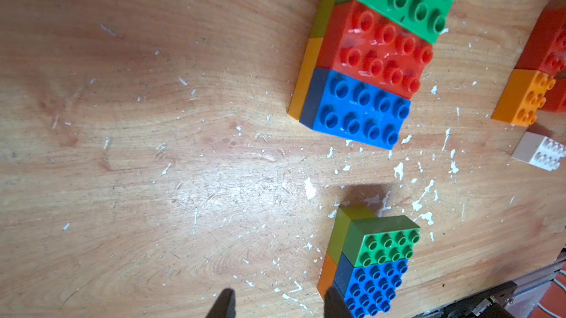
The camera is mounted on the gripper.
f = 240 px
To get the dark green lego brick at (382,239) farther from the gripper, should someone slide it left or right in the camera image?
right
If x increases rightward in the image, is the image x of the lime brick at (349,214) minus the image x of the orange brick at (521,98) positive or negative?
negative
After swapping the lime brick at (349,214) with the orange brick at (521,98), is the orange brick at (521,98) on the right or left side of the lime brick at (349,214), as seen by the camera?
left
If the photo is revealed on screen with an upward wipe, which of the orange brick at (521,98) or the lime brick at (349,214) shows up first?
the lime brick
